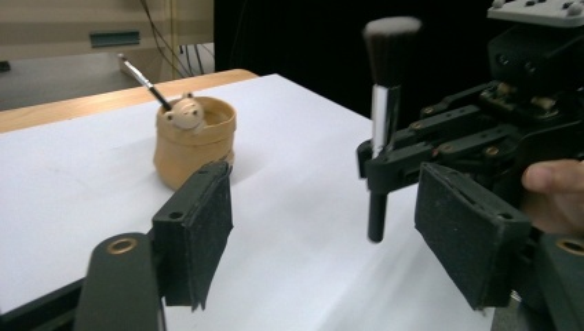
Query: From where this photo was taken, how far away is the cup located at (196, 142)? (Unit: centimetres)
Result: 28.3
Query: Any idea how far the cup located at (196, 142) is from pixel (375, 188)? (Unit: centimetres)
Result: 17.8
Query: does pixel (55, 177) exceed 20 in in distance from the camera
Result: No.
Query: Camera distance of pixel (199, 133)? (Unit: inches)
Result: 10.9
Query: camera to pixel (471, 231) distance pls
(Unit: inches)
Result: 2.9
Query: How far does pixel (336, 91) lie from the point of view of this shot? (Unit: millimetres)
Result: 1190
